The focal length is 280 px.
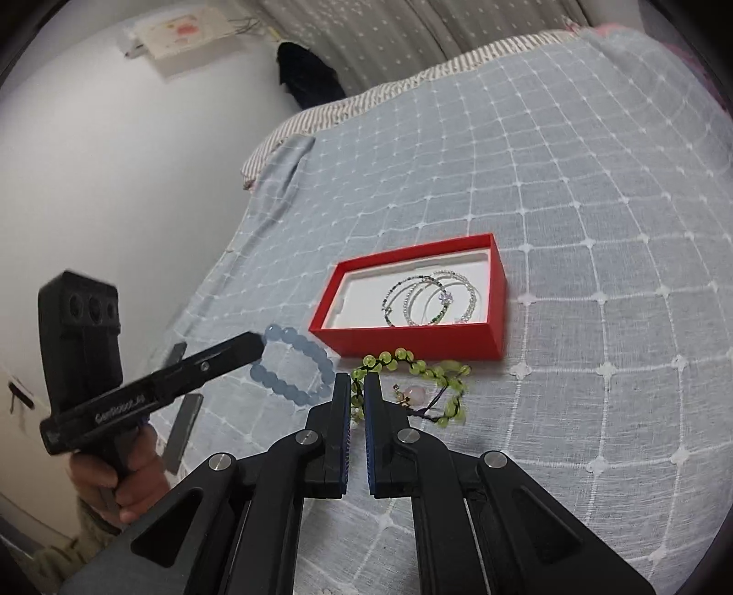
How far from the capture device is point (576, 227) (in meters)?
0.230

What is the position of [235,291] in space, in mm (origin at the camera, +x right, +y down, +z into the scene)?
(-313, -47, 661)

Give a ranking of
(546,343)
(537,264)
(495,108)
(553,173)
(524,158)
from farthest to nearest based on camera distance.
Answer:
(495,108) > (524,158) > (553,173) > (537,264) > (546,343)

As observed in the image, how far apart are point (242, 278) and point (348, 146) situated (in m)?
0.544

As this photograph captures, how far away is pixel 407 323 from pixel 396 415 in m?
0.159

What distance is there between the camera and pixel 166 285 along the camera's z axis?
1.412 metres

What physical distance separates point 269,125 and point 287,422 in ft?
8.150

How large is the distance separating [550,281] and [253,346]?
25.7cm

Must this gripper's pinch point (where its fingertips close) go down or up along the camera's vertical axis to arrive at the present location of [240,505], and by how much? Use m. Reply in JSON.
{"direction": "down", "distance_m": 0.017}

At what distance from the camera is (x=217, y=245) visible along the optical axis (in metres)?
1.684

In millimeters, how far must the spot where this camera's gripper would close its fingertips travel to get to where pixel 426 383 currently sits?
127

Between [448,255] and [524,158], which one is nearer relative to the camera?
[448,255]

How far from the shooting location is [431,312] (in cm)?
23.9

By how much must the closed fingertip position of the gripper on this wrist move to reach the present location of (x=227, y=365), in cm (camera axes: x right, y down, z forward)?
(-7.9, -0.4, 2.2)

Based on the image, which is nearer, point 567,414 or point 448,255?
point 567,414

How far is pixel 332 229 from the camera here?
21.63 inches

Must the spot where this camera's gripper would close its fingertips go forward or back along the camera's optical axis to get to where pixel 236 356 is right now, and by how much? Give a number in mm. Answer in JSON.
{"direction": "forward", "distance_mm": 27}

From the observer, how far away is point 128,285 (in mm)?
1217

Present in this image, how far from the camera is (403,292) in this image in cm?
26.7

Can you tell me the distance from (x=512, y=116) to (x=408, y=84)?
1.388 ft

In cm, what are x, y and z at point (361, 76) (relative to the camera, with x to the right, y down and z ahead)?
(2.3, -213.7, 190.6)

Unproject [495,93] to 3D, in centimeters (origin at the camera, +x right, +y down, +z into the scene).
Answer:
(33.0, -52.7, 46.9)

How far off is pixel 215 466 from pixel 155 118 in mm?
2136

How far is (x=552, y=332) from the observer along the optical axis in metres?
0.191

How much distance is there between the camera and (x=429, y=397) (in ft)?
0.742

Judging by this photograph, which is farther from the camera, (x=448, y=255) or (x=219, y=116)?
(x=219, y=116)

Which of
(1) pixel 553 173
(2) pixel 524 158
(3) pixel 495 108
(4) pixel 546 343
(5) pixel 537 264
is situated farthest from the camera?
(3) pixel 495 108
